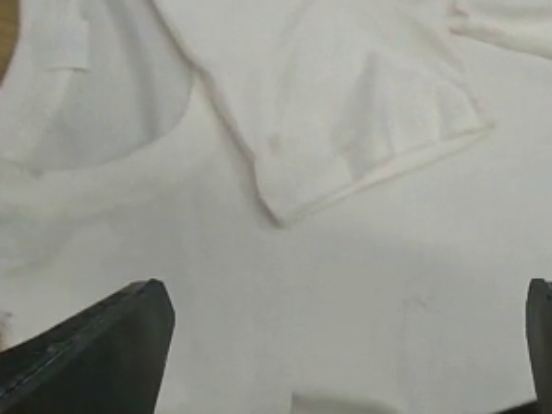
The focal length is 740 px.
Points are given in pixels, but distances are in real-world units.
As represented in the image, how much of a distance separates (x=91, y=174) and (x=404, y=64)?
0.208 m

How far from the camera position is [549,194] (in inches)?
19.61

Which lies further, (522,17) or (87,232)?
(522,17)

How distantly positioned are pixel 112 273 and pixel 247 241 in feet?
0.240

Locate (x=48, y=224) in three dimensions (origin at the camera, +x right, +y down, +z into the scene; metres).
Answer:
(-0.108, 0.009, 0.371)

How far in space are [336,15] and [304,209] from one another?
131 millimetres

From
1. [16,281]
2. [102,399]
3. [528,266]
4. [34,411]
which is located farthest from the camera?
[528,266]

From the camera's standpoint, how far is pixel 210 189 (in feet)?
1.334

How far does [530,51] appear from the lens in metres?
0.521

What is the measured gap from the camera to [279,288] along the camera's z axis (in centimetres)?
40.8

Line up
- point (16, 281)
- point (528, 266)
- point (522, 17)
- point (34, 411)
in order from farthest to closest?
point (522, 17)
point (528, 266)
point (16, 281)
point (34, 411)

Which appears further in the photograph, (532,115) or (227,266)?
(532,115)

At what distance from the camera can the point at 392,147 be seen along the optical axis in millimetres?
451

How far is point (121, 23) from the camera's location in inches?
16.12

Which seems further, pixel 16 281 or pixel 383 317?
pixel 383 317

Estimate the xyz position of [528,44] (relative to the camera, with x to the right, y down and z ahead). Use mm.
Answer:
(184, -119, 518)

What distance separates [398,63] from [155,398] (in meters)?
0.364

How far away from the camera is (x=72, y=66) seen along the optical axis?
393mm

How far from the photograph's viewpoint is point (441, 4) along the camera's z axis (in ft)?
1.594

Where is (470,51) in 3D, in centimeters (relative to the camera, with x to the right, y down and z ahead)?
(13.5, -10.8, 50.0)

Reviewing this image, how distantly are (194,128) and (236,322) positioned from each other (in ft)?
0.351

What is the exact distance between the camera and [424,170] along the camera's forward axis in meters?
0.462

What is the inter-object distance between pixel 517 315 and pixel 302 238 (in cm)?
15.8
